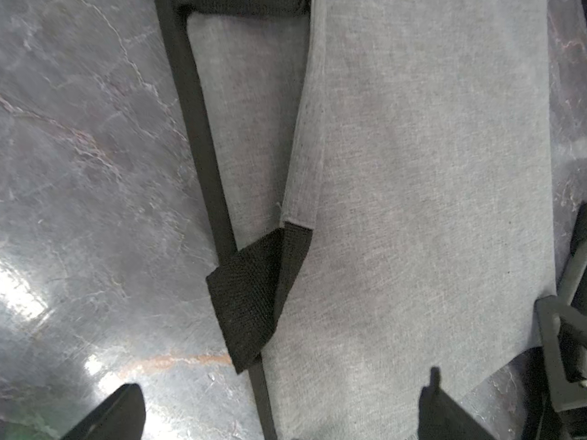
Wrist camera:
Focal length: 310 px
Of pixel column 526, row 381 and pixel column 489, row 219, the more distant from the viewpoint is pixel column 526, row 381.
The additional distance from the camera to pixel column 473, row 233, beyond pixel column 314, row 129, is 5 cm.
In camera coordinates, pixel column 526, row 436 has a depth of 34 cm.
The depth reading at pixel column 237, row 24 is 15 cm.
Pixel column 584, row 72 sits 35 cm from the camera.
